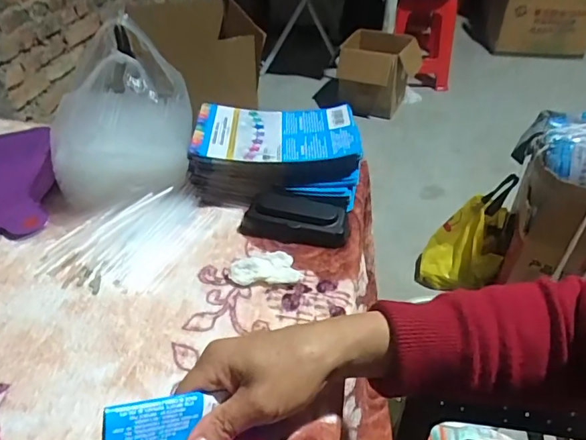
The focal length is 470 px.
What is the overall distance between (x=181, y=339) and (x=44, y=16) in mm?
1375

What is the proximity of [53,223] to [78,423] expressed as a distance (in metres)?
0.24

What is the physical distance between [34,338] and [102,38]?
0.32m

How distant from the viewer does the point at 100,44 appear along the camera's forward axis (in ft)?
1.72

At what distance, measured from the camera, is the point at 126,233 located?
18.58 inches

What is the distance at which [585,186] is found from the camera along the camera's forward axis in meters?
1.12

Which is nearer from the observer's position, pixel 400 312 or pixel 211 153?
pixel 400 312

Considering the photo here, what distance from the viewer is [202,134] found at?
20.40 inches

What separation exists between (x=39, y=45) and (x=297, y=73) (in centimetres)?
141.8

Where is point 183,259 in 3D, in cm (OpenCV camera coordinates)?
(-10.9, 3.9, 46.7)

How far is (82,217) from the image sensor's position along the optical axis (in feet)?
1.63

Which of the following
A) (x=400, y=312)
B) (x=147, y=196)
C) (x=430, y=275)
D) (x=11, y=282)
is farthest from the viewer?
(x=430, y=275)

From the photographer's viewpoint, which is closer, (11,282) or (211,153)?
(11,282)

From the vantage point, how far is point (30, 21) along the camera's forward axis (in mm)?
1350

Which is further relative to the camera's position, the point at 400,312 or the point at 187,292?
the point at 187,292

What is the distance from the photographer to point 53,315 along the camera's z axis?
1.365 feet

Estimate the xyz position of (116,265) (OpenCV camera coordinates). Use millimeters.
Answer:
(-170, 43, 453)

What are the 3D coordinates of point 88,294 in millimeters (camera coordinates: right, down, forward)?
(-189, 68, 436)

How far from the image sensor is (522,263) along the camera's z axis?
1213 millimetres

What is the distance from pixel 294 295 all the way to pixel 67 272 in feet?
0.72

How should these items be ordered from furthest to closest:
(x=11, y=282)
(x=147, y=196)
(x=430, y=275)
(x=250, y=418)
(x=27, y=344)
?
1. (x=430, y=275)
2. (x=147, y=196)
3. (x=11, y=282)
4. (x=27, y=344)
5. (x=250, y=418)

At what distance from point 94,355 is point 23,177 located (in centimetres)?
26.4

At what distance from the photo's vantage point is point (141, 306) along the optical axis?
0.42 metres
